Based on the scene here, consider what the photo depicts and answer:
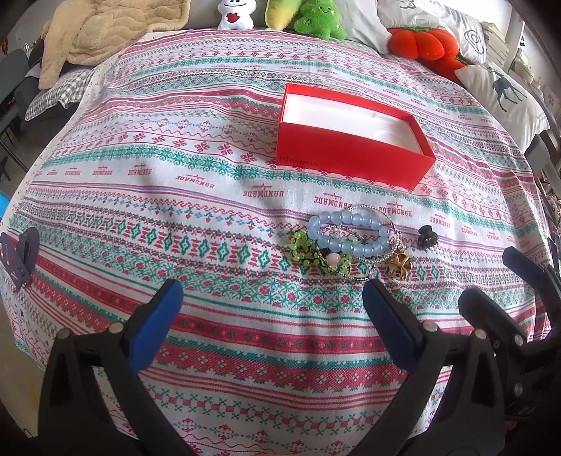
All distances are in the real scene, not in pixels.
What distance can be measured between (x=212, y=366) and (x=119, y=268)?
113 mm

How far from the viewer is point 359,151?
0.196 meters

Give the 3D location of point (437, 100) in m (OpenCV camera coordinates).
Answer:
(0.391, -0.283, 0.334)

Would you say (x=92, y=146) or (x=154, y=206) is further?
(x=92, y=146)

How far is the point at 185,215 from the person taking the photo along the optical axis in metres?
0.182

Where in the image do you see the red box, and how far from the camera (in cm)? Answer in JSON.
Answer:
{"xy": [354, 154], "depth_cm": 20.1}

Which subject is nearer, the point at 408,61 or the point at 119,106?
the point at 119,106

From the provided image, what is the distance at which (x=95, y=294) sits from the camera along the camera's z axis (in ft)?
0.447

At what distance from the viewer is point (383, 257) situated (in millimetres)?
176

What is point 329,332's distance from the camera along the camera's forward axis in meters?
0.136

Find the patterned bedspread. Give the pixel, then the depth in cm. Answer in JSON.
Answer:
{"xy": [217, 196], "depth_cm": 19.9}

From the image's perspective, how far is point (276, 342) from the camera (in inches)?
5.26

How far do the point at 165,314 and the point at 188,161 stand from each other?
0.568 feet

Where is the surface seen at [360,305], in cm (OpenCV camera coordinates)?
(7.1, 6.7, 15.1)

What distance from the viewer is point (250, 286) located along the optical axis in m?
0.154

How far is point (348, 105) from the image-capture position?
0.763 ft

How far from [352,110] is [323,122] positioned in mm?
56

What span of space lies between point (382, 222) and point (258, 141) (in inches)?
6.52

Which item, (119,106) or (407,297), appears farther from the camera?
(119,106)
